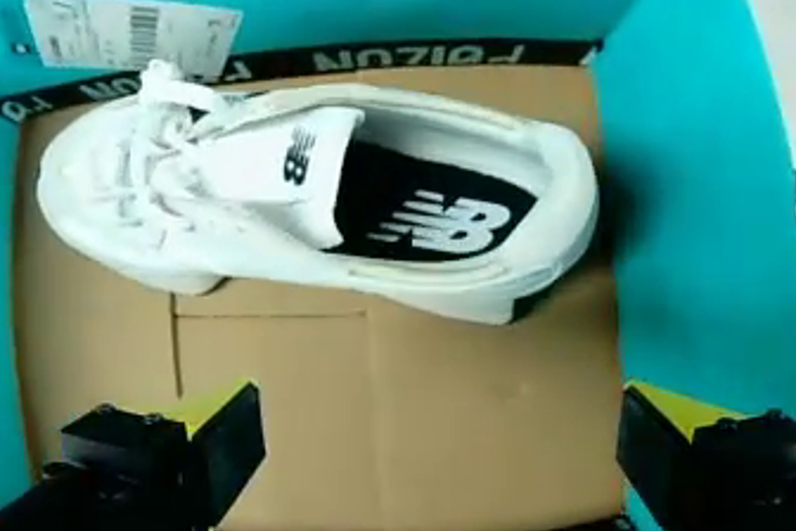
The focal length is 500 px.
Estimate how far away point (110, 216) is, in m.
0.19
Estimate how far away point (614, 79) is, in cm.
25.0
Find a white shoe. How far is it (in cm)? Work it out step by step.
Location: (318, 202)
Edge pixels: (309, 285), (329, 87)
Apparent size = √((329 - 309)² + (285 - 87)²) = 199 px
True size ≈ 7.0 cm
Distance = focal length · true size / apparent size = 500 · 7.0 / 199 = 17.6 cm
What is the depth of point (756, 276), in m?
0.14
